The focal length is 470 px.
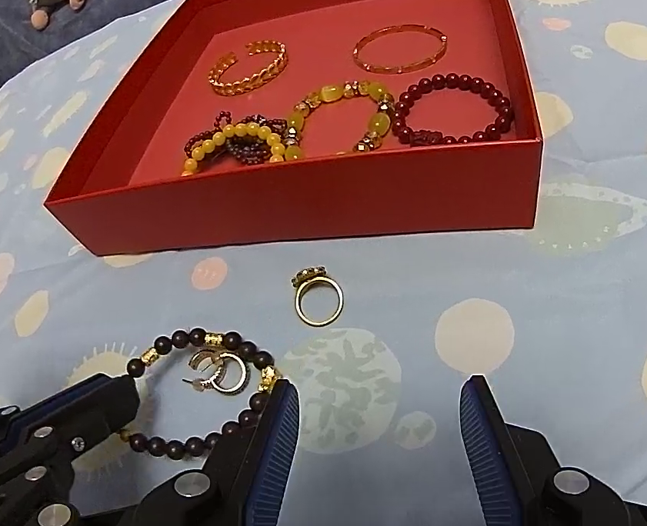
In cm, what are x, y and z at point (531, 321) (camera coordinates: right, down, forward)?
(7.7, 2.2, 16.4)

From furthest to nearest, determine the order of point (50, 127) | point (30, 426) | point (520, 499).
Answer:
point (50, 127) → point (30, 426) → point (520, 499)

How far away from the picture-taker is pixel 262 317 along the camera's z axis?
0.204 m

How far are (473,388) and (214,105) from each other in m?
0.273

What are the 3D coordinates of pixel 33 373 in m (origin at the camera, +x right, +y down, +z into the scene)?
(-0.170, 0.062, 0.235)

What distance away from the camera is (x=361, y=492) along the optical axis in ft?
0.494

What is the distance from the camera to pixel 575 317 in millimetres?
159

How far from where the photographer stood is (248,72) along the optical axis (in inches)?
12.81

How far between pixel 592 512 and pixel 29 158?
48.9cm

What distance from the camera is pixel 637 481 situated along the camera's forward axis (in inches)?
4.66

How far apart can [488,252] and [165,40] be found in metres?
0.287

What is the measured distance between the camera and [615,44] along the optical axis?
234mm

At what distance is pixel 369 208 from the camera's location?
0.191 meters

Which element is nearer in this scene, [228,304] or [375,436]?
[375,436]

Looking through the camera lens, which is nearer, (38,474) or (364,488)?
(38,474)

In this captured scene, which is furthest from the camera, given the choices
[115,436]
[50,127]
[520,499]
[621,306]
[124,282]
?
[50,127]

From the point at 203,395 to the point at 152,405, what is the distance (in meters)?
0.027

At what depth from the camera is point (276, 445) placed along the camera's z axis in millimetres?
100

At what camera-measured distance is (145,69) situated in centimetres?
30.5

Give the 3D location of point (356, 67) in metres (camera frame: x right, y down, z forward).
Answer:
(0.019, -0.126, 0.288)

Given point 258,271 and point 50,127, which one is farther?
point 50,127

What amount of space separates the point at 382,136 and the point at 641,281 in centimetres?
14.6
